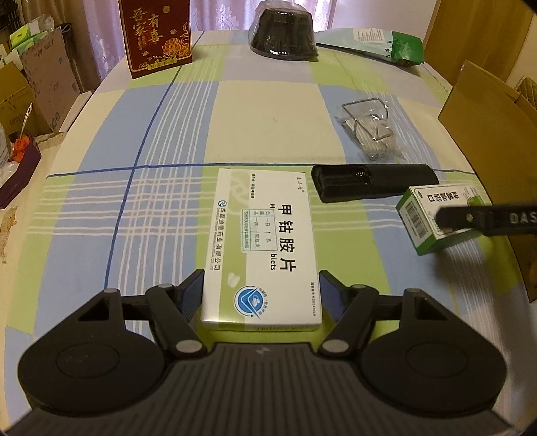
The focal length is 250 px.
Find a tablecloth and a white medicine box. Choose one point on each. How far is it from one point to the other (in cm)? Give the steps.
Tablecloth: at (269, 117), depth ≈ 27.7 cm
White medicine box: at (263, 248), depth ≈ 15.1 cm
Difference in the image plane ≈ 13.3 cm
Depth difference = 27.7 − 15.1 = 12.6 cm
Straight-line distance = √(difference in the image plane² + depth difference²) = √(13.3² + 12.6²) = 18.3 cm
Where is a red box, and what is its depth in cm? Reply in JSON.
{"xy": [156, 34], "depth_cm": 27.7}
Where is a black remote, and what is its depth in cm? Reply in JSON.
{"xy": [374, 183], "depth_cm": 21.9}
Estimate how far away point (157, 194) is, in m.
0.207
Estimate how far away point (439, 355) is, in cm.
4.6
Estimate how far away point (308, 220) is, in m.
0.165
